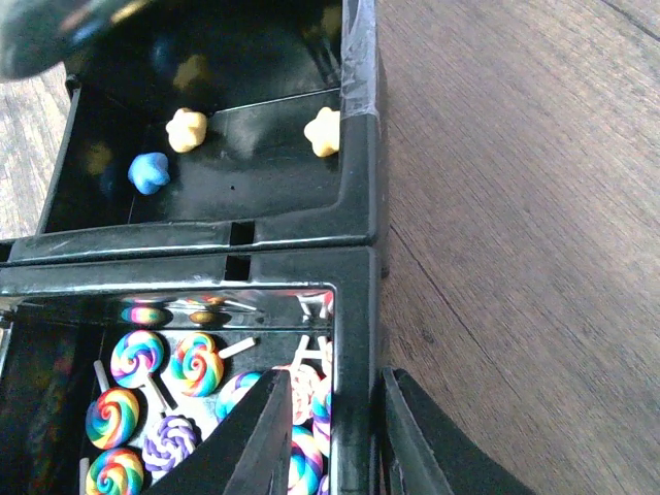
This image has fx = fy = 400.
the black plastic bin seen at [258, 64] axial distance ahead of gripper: 13.8 cm
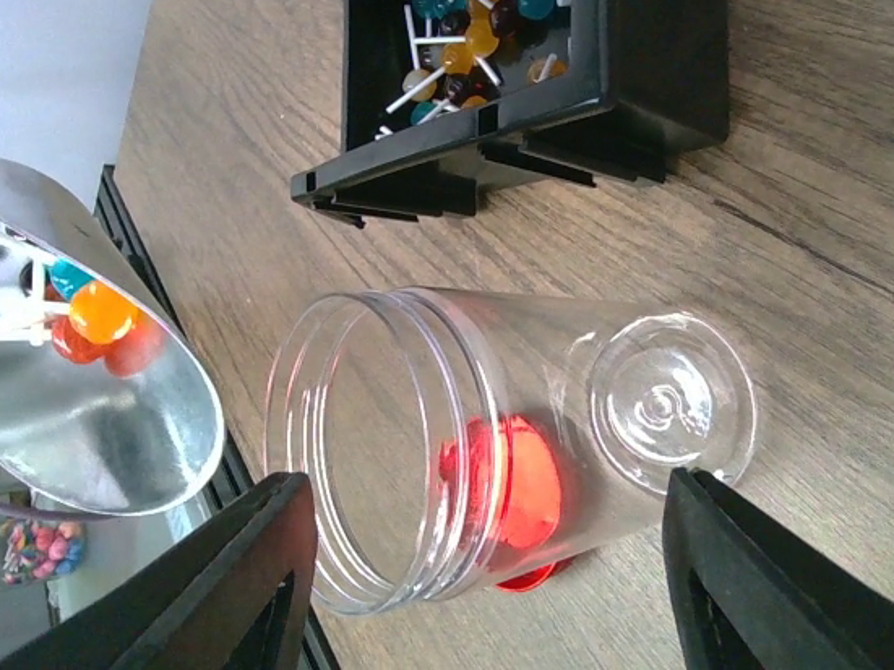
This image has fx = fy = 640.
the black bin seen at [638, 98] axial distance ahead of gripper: 8.3 cm
